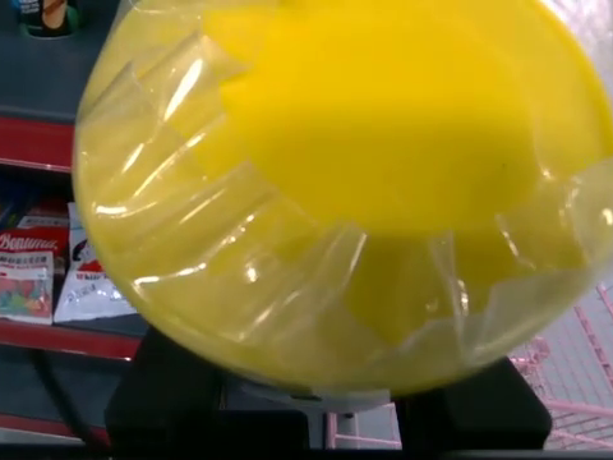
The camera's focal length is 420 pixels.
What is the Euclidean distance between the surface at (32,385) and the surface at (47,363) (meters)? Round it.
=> 0.06 m or so.
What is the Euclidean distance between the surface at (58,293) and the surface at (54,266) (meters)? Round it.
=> 0.05 m or so.
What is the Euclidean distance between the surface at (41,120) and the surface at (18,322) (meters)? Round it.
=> 0.45 m or so.
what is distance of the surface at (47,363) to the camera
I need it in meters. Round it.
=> 0.98 m.
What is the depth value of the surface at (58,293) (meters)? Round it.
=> 0.67 m from the camera.
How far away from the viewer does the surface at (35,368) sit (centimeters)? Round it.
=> About 97 cm.
